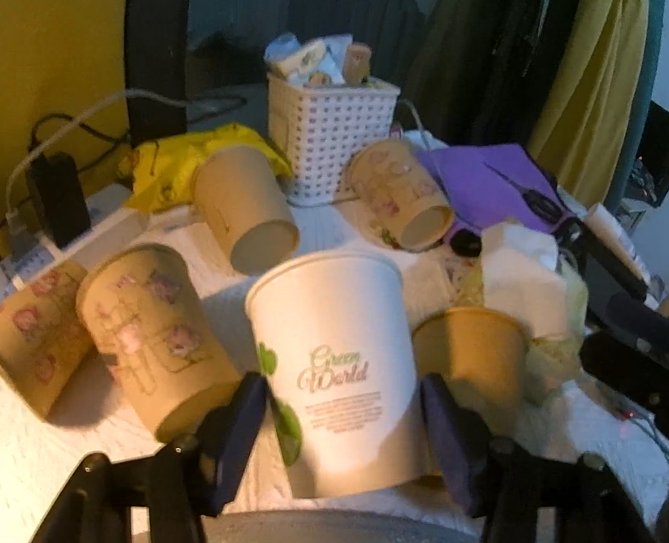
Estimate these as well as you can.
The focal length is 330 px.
Pick the farther one: point (x=245, y=320) or point (x=306, y=215).
Answer:
point (x=306, y=215)
Given point (x=201, y=461) and point (x=229, y=148), return the one closer to the camera.
Answer:
point (x=201, y=461)
Is point (x=166, y=259) in excess of 10 inches from the lens? (yes/no)
Answer:
no
Check whether the distance from the camera to point (x=137, y=71) is below 5.7 inches. (yes/no)
Answer:
no
Less than 17 inches from the camera: is that where point (x=274, y=200) is? (yes/no)
Answer:
yes
Measure how far point (x=166, y=259) and point (x=137, y=71) are from each other. (in inches) Just the number.
Answer:
8.5
